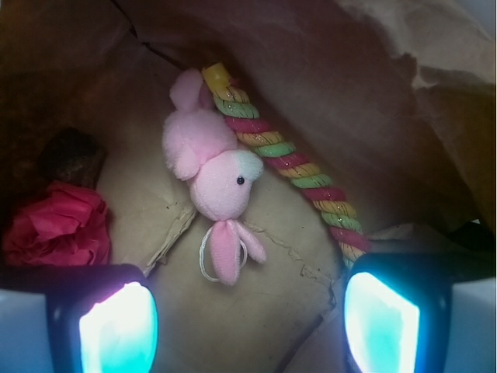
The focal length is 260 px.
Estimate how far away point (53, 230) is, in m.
0.117
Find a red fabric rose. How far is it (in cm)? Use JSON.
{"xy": [60, 229], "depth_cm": 11.8}
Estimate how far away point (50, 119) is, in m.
0.164
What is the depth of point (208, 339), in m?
0.162
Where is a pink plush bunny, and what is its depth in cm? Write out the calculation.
Position in the image: (220, 172)
Opposite edges: (188, 184), (261, 161)
Span in the image = sqrt((261 - 188)^2 + (184 - 161)^2) = 77 px
True span: about 4.1 cm
Distance = focal length * true span / span in the image = 260 * 4.1 / 77 = 13.8 cm
